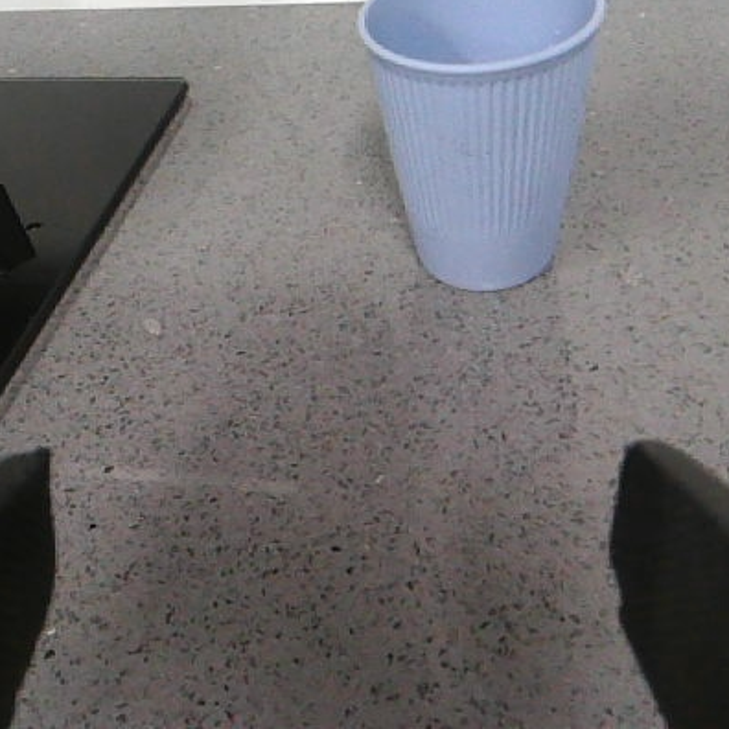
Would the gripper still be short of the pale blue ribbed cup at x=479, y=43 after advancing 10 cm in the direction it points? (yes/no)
Yes
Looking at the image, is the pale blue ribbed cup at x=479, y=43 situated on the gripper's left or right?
right
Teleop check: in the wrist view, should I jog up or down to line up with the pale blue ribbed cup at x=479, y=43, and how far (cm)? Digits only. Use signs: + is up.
3
